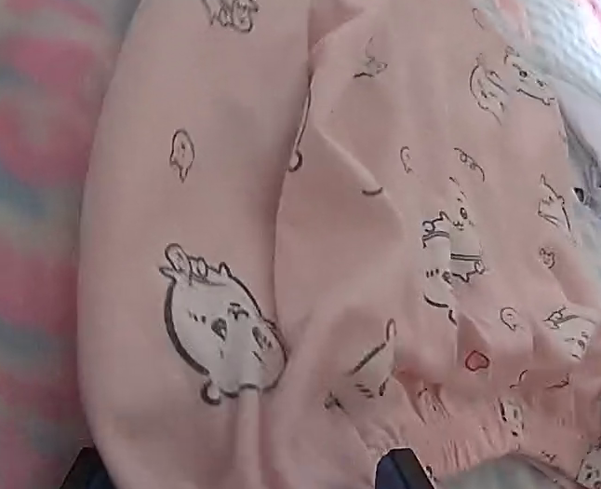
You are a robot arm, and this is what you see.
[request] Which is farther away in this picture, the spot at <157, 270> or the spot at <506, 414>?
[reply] The spot at <506, 414> is deeper.
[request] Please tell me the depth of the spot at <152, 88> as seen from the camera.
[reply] 11.4 centimetres from the camera.
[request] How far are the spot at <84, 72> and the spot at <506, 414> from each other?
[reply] About 17.7 centimetres.
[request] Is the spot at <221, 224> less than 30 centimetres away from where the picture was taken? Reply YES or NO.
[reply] YES
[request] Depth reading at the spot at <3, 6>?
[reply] 11.6 centimetres or so.
